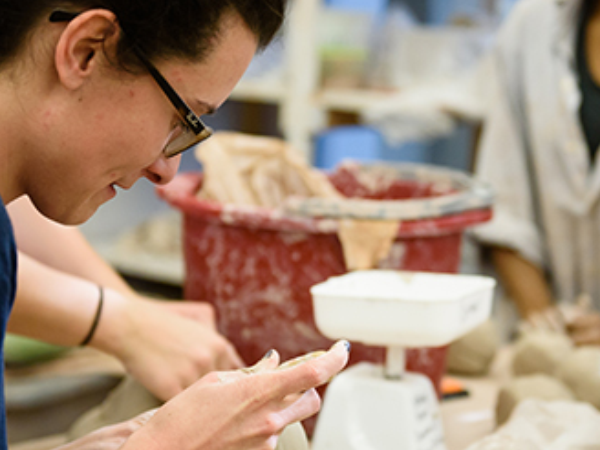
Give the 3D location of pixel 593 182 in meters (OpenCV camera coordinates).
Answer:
(0.57, -0.08, 2.00)

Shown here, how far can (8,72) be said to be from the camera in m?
0.74

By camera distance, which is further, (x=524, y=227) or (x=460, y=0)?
(x=460, y=0)

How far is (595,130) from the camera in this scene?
2.02 meters

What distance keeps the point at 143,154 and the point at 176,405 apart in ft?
0.61

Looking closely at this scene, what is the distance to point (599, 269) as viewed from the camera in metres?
2.06

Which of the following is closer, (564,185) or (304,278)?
(304,278)

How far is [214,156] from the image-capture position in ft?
4.54

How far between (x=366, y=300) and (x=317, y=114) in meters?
1.88

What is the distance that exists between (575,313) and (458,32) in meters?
1.27

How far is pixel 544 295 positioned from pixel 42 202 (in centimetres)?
137

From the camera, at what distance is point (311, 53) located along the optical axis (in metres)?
2.89

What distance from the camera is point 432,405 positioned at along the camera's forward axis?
3.71 ft

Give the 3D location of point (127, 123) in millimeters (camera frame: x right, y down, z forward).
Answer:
(-125, -74, 760)

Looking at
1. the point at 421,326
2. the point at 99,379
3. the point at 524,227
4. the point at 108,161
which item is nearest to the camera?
the point at 108,161

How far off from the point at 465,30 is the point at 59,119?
7.04ft

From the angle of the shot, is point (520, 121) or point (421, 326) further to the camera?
point (520, 121)

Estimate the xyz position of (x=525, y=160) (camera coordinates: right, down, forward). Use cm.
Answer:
(47, -13, 211)

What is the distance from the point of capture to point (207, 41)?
0.76m

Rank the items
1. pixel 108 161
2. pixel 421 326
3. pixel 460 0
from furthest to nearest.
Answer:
pixel 460 0
pixel 421 326
pixel 108 161

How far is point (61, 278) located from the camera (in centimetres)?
120

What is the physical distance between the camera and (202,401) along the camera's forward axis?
76 centimetres

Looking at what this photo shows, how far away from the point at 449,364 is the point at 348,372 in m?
0.42
